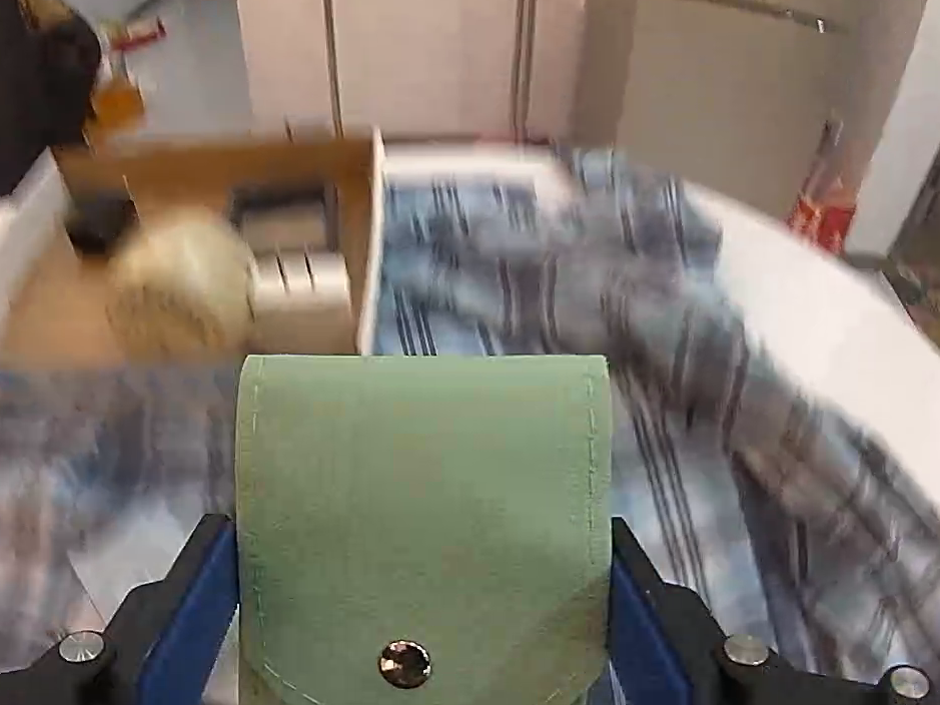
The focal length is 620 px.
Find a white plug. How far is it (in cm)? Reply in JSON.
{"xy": [300, 293], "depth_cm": 27.4}
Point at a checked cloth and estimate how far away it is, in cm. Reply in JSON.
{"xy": [761, 399], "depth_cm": 24.3}
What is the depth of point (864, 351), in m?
0.315
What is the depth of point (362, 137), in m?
0.370
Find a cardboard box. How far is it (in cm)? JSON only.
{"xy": [56, 307], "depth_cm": 33.2}
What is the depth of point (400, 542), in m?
0.104
